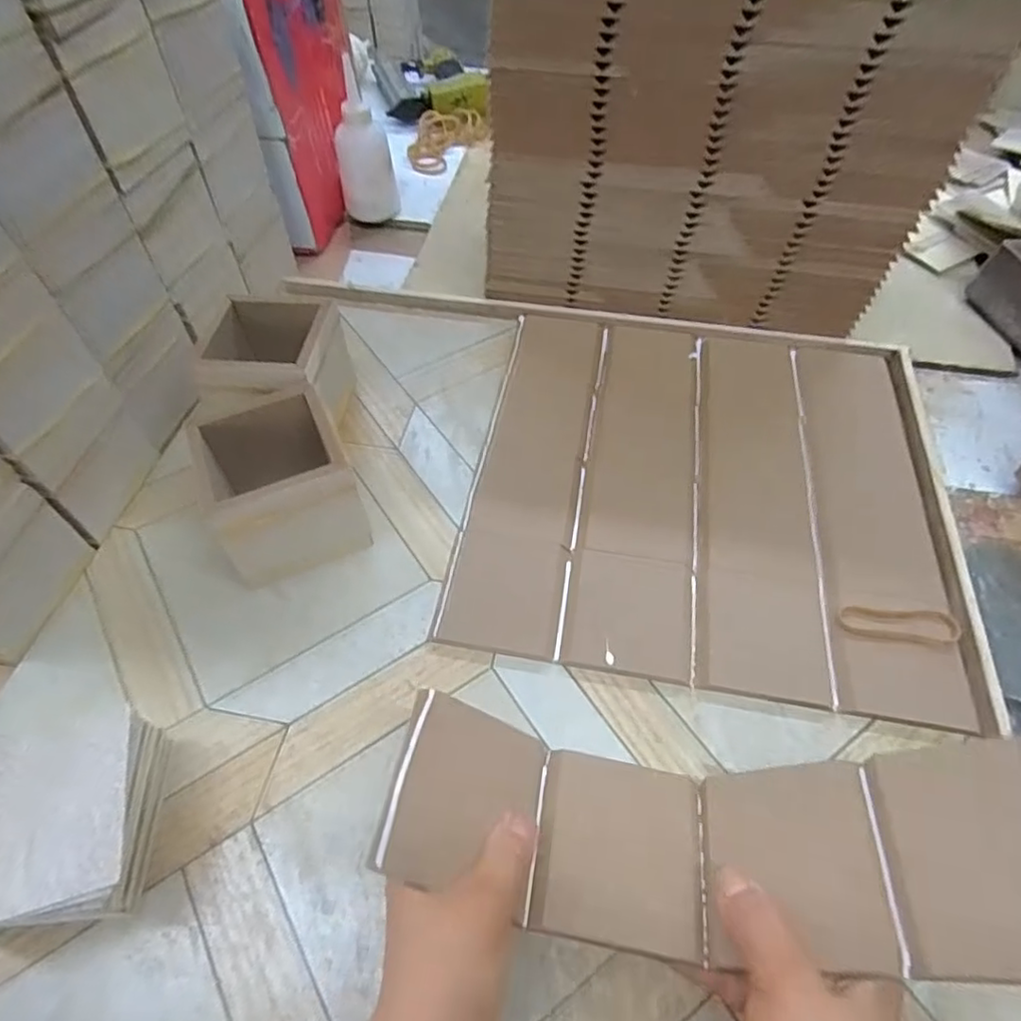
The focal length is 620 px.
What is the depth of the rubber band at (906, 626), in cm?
40.4
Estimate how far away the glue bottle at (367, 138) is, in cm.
67.8
